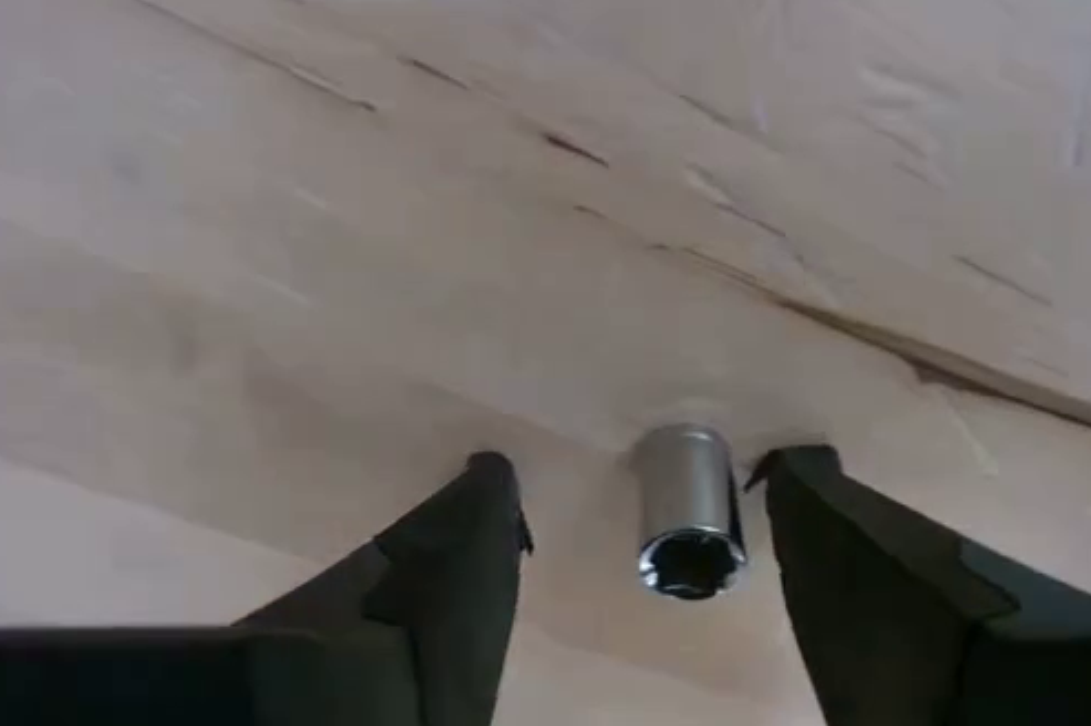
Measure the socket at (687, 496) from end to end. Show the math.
True span ≈ 2.4 cm
Edges: (683, 423), (694, 598)
Span in pixels = √((694 - 683)² + (598 - 423)²) = 175 px
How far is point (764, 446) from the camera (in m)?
0.103
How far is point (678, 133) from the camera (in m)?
0.080
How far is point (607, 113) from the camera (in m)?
0.079
